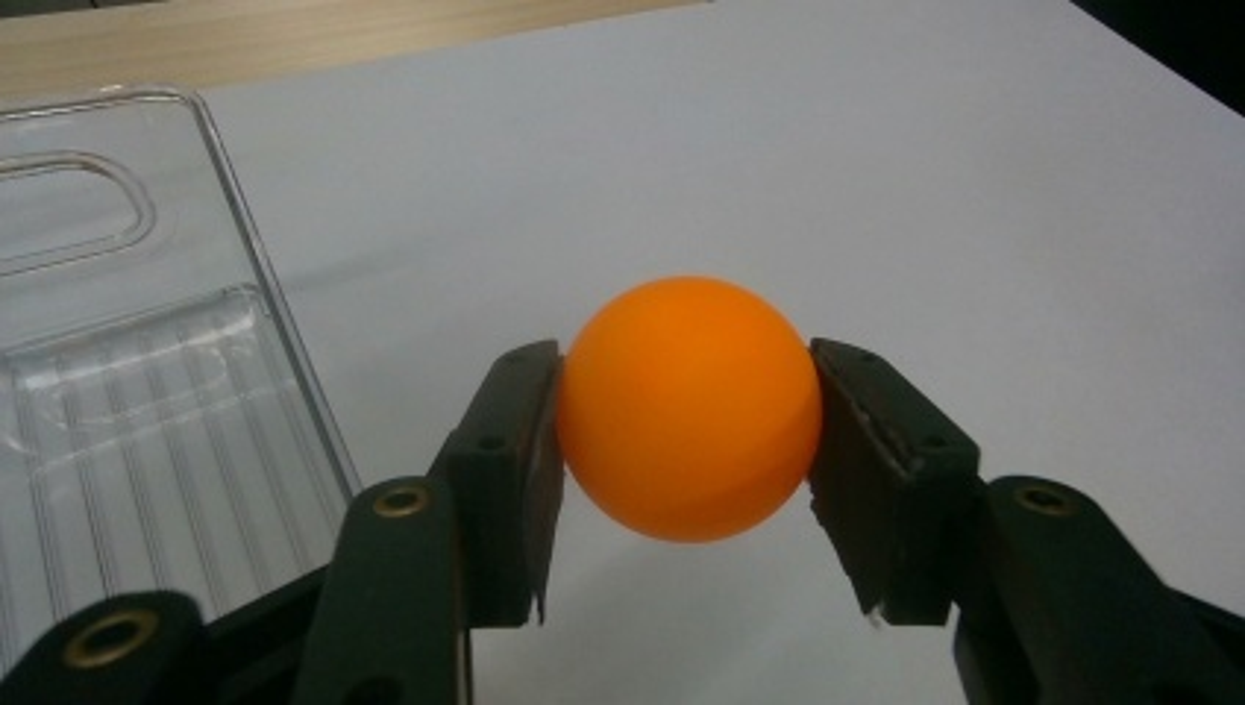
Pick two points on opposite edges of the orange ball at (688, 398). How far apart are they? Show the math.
Actual size ≈ 3.2 cm
Edge pixels: (688, 277), (688, 539)
Size in pixels = 539 - 277 = 262 px
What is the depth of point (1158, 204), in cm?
35.0
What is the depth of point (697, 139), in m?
0.30
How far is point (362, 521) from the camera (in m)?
0.06
